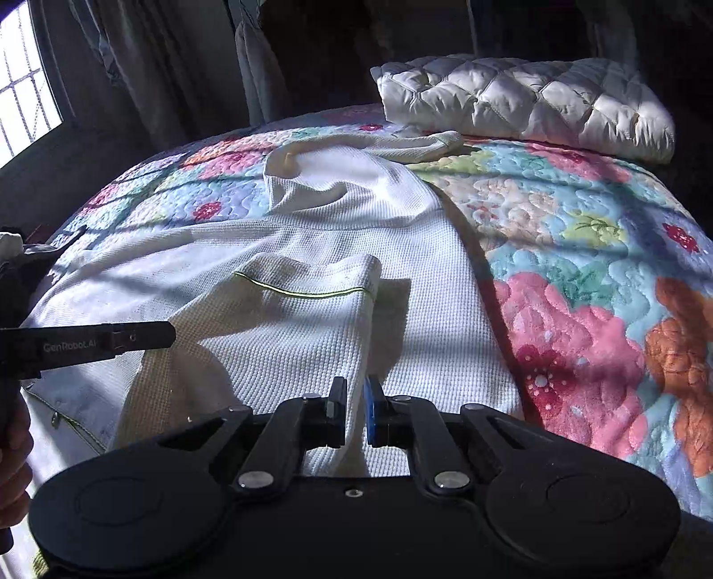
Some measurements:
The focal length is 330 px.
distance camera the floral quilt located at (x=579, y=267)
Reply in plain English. Approximately 21.4 centimeters.
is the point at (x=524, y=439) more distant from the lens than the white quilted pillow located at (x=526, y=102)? no
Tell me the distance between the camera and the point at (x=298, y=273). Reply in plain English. The depth is 25.4 centimeters.
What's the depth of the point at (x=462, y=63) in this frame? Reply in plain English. Roughly 44.8 centimeters from the viewpoint.
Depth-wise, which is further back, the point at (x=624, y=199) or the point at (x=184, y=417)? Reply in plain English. Probably the point at (x=624, y=199).
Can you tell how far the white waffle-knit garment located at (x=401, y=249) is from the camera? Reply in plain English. Looks like 26.4 centimeters.
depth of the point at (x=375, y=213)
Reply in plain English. 31.7 centimeters, roughly.
